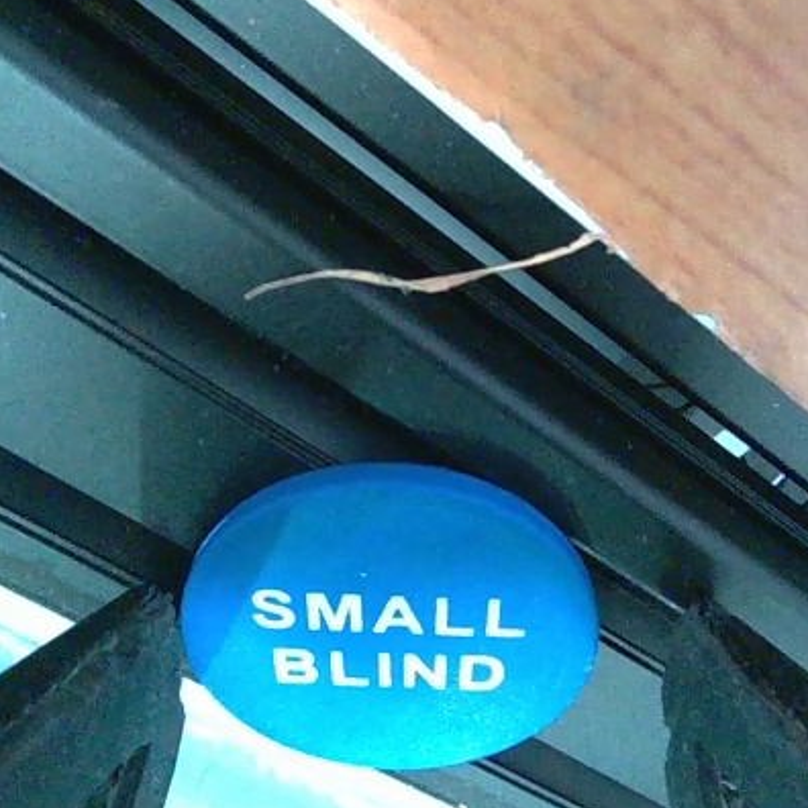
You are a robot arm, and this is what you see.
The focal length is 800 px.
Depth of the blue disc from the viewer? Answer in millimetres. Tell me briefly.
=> About 87 mm from the camera.
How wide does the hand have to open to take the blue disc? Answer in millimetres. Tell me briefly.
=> Around 47 mm, I'd say.
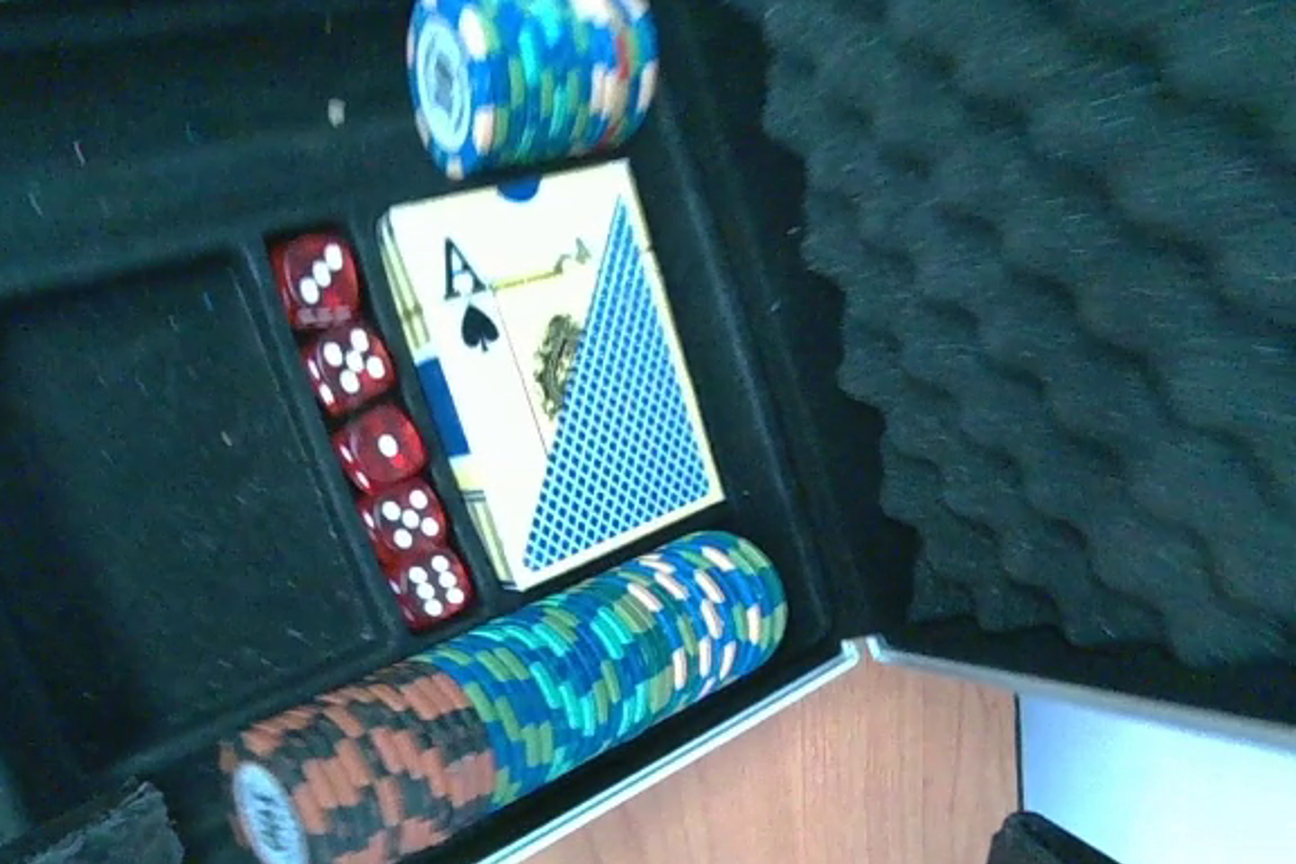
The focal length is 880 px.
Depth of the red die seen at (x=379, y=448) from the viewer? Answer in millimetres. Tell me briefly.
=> About 207 mm from the camera.
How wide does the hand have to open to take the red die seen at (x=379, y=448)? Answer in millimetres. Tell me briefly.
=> Around 19 mm, I'd say.
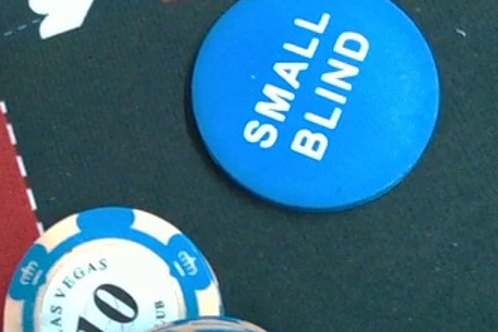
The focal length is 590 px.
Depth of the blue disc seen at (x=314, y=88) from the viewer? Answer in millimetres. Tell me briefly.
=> About 116 mm from the camera.
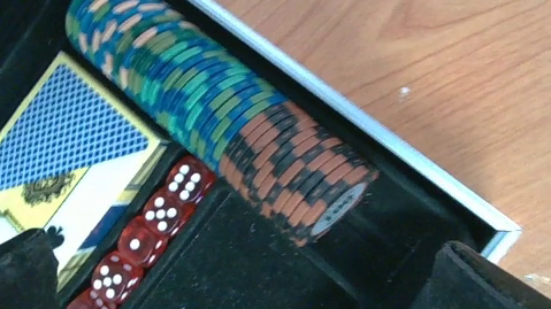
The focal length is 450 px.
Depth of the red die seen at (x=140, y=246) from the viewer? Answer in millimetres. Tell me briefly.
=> About 187 mm from the camera.
